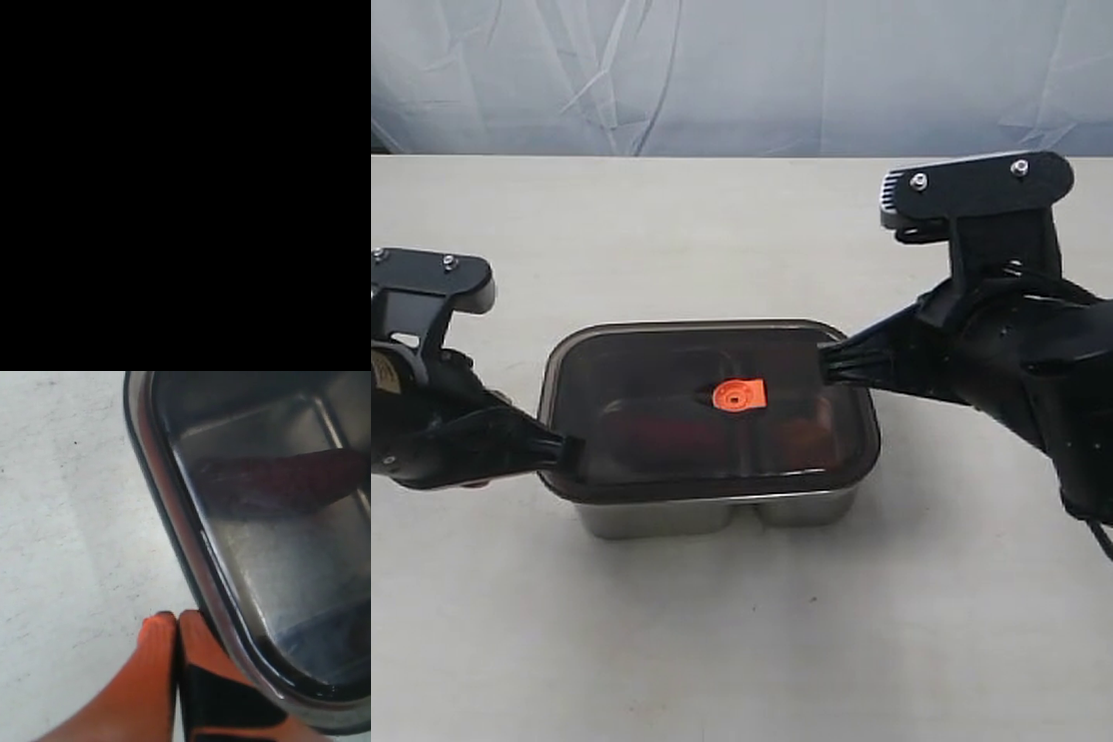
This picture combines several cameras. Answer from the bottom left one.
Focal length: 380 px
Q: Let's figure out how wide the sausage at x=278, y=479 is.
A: 3.0 cm
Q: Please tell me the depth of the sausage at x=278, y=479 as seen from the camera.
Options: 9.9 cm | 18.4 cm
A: 18.4 cm
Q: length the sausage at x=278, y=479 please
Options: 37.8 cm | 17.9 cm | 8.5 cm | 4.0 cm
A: 8.5 cm
